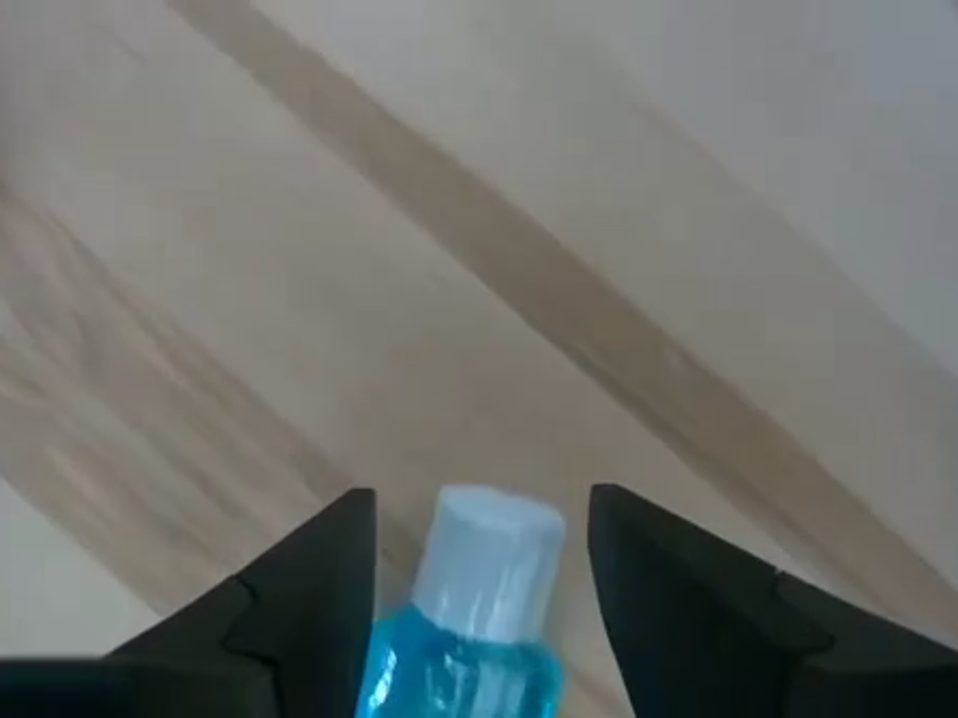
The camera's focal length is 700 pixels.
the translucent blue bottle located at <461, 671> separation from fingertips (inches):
1.4
